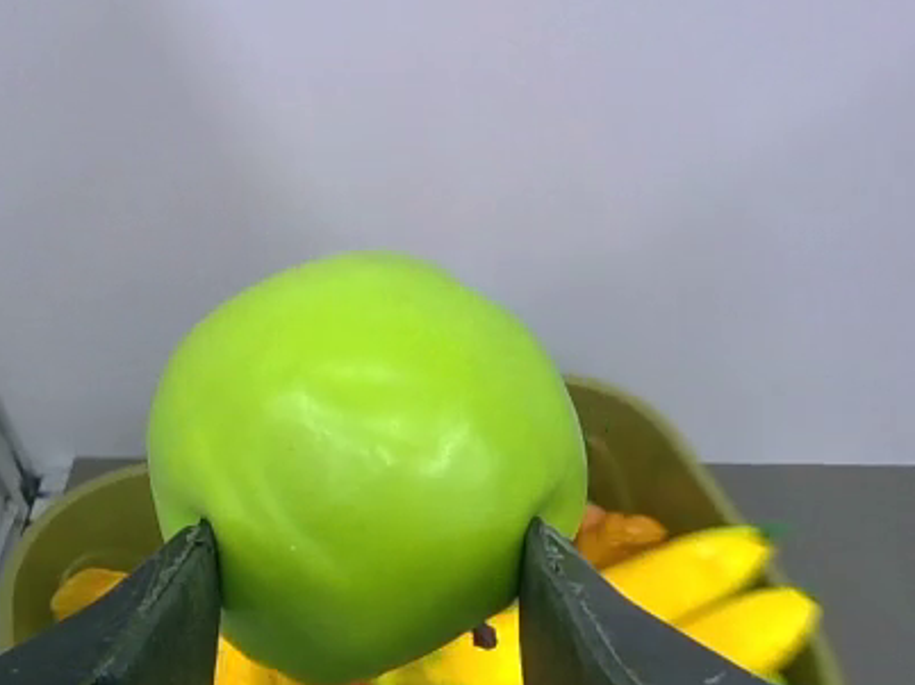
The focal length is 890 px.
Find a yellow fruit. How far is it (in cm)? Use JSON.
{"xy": [697, 570], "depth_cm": 36.6}
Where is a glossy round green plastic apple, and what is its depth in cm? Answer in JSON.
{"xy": [367, 431], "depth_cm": 13.1}
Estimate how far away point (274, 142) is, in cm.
51.1
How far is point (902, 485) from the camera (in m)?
0.686
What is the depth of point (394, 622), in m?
0.137
